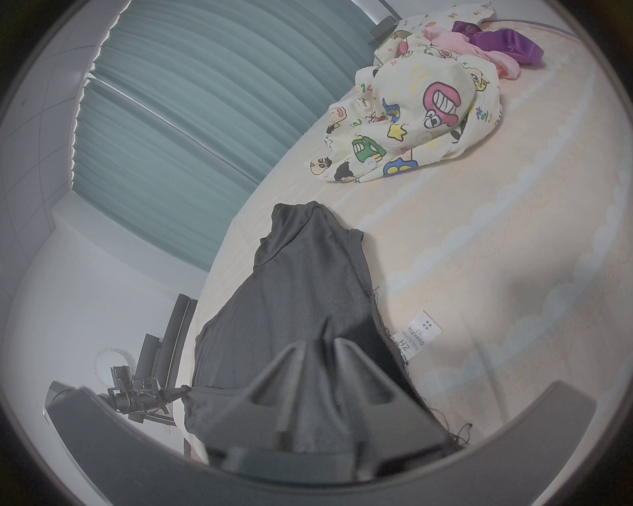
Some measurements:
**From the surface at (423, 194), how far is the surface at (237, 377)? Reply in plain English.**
About 33.1 cm, straight-line.

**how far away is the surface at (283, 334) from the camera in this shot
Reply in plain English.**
Maybe 18.0 cm.

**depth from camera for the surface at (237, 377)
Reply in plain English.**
Its depth is about 20.5 cm.

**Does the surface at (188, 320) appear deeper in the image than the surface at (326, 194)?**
Yes

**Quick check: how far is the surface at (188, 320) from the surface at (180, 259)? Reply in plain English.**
~88.9 cm

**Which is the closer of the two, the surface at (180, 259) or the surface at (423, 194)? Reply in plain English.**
The surface at (423, 194) is in front.

